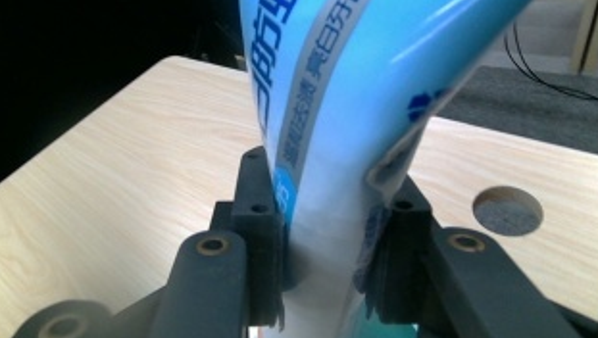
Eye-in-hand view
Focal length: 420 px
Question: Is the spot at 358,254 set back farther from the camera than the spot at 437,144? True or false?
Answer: false

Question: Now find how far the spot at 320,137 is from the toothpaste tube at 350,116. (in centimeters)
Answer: 0.7 cm

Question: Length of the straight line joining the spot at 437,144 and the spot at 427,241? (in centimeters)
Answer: 34.5 cm

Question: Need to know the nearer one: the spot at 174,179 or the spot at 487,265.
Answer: the spot at 487,265

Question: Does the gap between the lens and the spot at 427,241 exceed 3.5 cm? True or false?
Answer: true

